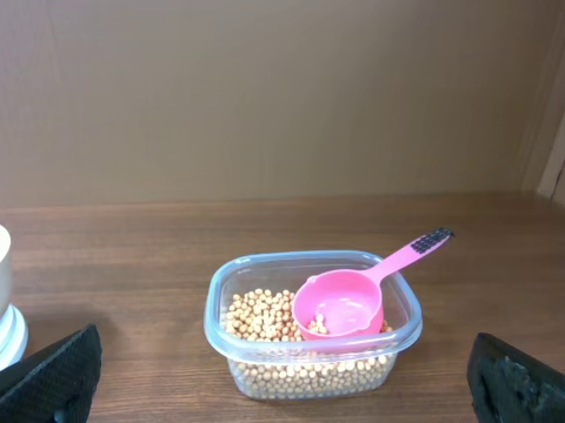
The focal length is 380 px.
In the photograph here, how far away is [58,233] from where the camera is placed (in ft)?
1.73

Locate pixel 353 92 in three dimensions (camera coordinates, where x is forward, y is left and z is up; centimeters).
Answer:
(57.8, -10.8, 18.2)

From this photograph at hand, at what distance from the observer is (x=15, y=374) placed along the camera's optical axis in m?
0.07

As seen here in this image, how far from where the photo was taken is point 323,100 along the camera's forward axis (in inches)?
22.80

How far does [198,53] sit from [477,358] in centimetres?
53.7

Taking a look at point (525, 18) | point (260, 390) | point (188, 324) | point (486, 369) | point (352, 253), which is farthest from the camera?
point (525, 18)

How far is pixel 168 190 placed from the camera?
61.8 cm

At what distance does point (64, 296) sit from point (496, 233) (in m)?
0.56

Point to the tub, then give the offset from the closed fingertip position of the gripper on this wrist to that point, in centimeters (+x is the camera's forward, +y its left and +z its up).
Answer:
(266, 378), offset (17.1, 1.2, -8.2)

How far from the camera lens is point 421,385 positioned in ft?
1.00

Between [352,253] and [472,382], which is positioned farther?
[352,253]

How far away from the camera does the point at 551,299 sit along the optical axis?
406 millimetres

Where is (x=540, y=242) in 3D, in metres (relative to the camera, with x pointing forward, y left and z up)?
(0.516, -0.354, -0.043)

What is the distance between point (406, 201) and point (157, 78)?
432 mm

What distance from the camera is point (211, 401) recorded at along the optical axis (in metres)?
0.29

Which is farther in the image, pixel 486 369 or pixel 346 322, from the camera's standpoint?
pixel 346 322

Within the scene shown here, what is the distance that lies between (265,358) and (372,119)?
1.496 ft

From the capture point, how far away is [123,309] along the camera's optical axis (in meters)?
0.39
